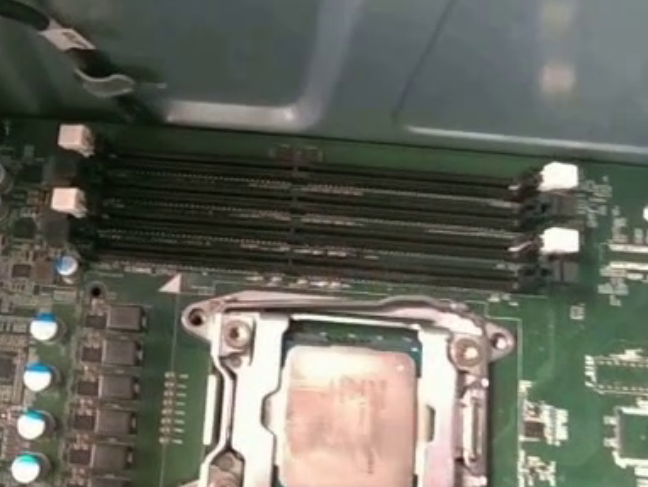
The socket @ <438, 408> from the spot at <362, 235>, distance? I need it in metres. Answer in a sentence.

The socket @ <438, 408> and the spot at <362, 235> are 0.058 m apart.

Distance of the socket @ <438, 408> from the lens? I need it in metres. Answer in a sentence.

The socket @ <438, 408> has a depth from the camera of 0.201 m.

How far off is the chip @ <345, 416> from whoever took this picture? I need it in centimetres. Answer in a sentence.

The depth of the chip @ <345, 416> is 19.5 cm.

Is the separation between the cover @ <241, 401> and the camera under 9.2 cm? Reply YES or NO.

NO.

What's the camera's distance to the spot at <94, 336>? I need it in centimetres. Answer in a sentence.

The spot at <94, 336> sits 19.8 cm from the camera.

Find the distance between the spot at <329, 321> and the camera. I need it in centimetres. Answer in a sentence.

From the viewpoint of this photo, the spot at <329, 321> is 20.7 cm away.

